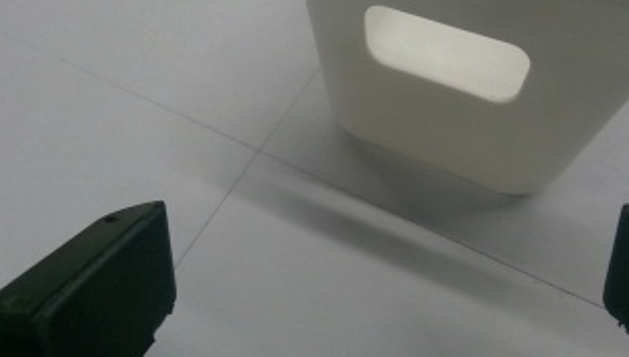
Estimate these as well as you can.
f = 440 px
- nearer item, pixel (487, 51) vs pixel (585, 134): pixel (585, 134)
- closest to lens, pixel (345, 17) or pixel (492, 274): pixel (345, 17)
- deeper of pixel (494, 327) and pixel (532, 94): pixel (494, 327)
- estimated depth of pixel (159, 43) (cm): 21.3
